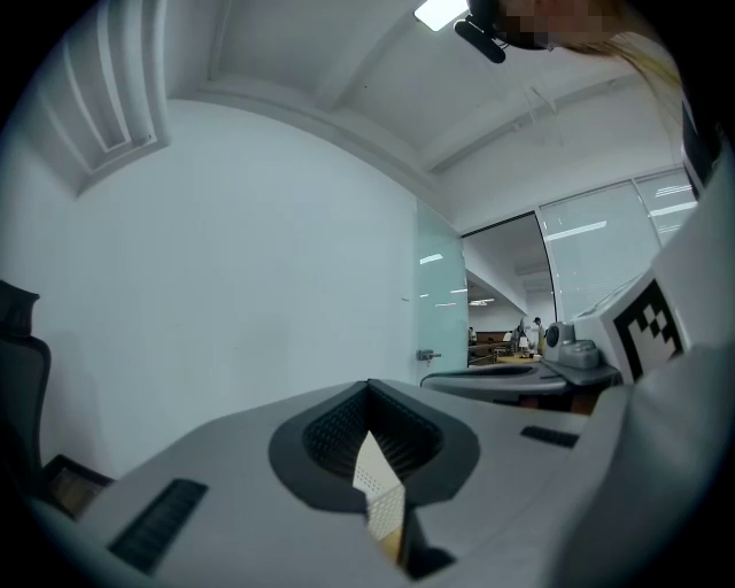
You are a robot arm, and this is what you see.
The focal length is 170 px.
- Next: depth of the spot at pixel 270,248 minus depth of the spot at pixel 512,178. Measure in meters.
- Roughly -0.61 m
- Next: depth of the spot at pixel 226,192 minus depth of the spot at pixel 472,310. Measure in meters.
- Roughly -5.84 m
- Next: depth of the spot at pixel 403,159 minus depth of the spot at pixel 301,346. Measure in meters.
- Roughly 0.97 m
